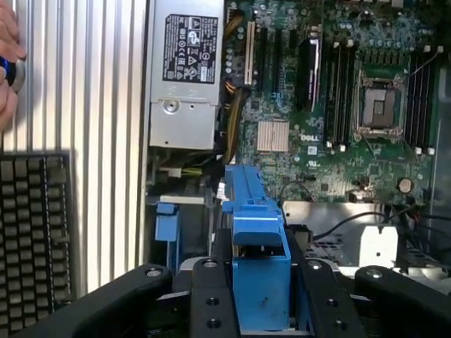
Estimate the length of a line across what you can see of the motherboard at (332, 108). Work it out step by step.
Actual span ≈ 29.1 cm
Opposite edges: (332, 2), (332, 201)
Apparent span = 201 - 2 = 199 px
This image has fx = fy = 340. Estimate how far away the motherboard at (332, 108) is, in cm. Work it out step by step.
Distance = focal length * actual span / apparent span = 340 * 29.1 / 199 = 49.7 cm
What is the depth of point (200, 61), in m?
0.327
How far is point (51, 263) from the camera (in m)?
0.469
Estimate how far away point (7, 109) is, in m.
0.434
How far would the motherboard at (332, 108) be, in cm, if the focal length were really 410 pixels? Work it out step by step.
Distance = focal length * actual span / apparent span = 410 * 29.1 / 199 = 60.0 cm
